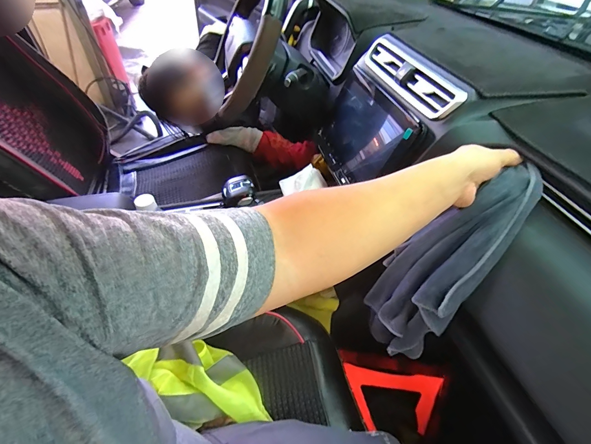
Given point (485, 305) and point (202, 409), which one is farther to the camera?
point (202, 409)

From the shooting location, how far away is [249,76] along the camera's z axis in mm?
708

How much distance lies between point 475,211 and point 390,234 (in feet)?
0.520

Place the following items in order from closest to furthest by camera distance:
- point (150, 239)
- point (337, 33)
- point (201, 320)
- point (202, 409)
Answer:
point (150, 239)
point (201, 320)
point (202, 409)
point (337, 33)

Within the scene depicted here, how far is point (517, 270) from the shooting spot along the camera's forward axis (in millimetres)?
385

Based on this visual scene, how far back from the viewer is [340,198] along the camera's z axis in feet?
1.055

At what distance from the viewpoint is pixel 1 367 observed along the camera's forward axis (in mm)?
140

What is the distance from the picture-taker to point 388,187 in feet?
1.117

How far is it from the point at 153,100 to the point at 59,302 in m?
0.921

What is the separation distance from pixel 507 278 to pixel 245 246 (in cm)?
33.1

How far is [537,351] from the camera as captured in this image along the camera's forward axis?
355 mm

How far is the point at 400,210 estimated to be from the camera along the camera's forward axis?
33.0 centimetres

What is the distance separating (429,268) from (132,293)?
1.316 feet

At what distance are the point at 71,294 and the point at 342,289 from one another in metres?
0.726

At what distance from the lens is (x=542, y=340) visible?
0.354 metres

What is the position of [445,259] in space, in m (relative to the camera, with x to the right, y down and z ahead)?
(0.206, 0.051, 0.441)

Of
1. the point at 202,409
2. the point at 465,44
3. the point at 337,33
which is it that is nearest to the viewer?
the point at 202,409

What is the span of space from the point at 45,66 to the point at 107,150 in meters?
0.283

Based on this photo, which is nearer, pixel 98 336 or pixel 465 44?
pixel 98 336

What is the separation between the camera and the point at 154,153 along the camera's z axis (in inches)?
43.60

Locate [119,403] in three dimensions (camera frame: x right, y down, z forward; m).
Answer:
(-0.118, 0.121, 0.215)

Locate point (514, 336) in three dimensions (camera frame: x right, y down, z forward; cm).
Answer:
(25.5, 13.3, 37.4)

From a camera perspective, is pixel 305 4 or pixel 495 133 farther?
pixel 305 4
